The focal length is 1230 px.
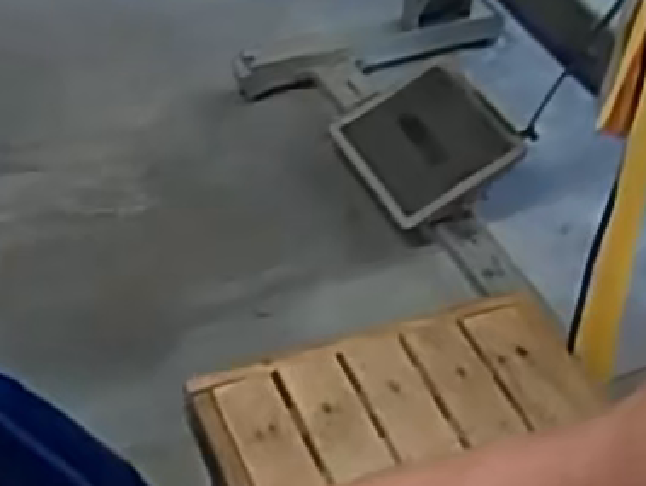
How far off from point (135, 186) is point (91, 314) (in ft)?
0.930

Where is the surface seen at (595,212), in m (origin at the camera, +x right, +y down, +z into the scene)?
(0.390, -0.044, 1.757)

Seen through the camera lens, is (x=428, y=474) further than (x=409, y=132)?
No

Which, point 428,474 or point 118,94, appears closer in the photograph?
point 428,474

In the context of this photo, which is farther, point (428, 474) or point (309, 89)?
point (309, 89)

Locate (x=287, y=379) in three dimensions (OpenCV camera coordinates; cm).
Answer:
(-2.7, 10.3, 93.0)

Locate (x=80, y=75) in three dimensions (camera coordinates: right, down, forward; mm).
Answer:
(-371, -256, 1912)

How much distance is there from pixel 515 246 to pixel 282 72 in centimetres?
48.9

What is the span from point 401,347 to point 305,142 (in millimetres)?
1001

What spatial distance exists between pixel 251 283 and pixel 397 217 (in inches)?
8.84

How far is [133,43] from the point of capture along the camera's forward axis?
1959mm

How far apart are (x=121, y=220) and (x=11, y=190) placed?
0.169 meters

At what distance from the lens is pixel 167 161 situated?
183.4 centimetres

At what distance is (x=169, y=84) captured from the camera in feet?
6.326

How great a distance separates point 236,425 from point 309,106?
3.685 feet

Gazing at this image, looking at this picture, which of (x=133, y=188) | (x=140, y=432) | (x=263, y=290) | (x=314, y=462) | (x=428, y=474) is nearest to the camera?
(x=428, y=474)

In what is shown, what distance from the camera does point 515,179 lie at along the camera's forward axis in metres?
1.724

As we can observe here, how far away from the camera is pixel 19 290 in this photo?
1594 millimetres

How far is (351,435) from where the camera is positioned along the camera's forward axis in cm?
90.6

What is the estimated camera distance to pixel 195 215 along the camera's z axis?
5.722ft

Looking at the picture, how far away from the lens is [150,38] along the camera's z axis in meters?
1.967

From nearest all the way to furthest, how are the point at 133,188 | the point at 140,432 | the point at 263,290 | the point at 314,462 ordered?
1. the point at 314,462
2. the point at 140,432
3. the point at 263,290
4. the point at 133,188

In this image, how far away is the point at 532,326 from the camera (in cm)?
98.7
